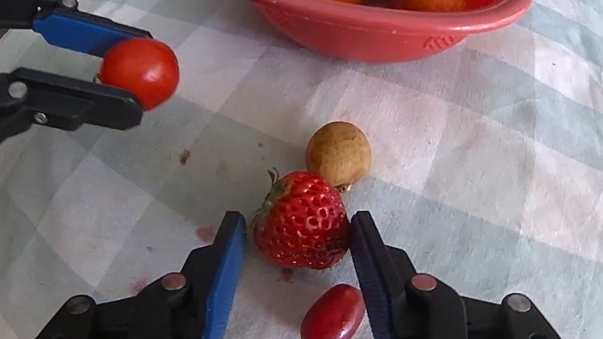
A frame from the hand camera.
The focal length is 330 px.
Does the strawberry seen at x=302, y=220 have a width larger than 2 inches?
No.
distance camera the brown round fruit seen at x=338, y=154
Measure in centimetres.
Around 12.4 centimetres.
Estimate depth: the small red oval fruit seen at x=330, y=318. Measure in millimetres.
Around 98 millimetres.
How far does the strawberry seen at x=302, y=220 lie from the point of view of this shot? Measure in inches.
Around 4.1 inches.
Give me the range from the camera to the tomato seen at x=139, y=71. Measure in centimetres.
Around 11.2 centimetres.
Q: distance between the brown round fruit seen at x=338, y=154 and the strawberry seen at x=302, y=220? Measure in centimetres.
Around 3.2 centimetres.
